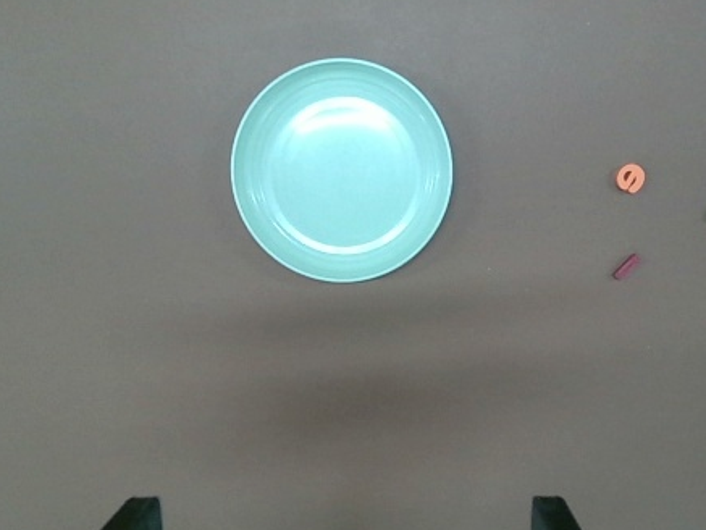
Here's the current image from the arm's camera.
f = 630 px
Operator: Depth reading at the point at [50, 466]?
Robot: Around 649 millimetres
Operator: the camera and the point at [498, 107] more than 300 millimetres apart? Return a boolean.
Robot: True
Operator: Give the depth of the point at [273, 125] relative to the camera.
Robot: Around 569 millimetres
Operator: Distance of the point at [361, 496] from the lens?
Robot: Around 638 millimetres
